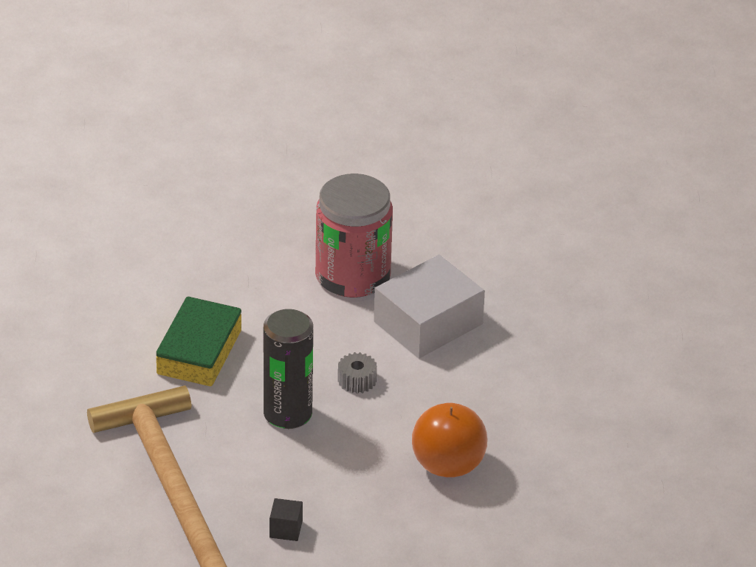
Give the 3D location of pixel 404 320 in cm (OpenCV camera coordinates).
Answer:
(3.0, 4.1, 345.3)

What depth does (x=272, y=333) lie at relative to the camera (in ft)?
10.799

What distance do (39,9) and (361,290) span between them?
2.243 ft

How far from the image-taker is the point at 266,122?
12.400ft

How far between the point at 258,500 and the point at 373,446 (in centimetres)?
14.8

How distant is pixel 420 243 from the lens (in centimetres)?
361.5

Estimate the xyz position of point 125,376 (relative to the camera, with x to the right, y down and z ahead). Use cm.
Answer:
(-27.8, 10.2, 343.2)

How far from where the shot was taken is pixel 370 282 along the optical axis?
3.523 m

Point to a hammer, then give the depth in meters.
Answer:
[163,460], 3.297 meters

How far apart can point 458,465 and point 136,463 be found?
13.63 inches

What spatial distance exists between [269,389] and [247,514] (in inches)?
5.80

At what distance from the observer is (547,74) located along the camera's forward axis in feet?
12.683

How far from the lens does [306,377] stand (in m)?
3.332

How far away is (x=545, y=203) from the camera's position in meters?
3.675

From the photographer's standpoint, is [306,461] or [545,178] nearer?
[306,461]

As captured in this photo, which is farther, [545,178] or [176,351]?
[545,178]

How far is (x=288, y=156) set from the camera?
12.237ft

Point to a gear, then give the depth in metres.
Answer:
[357, 373], 3.411 metres
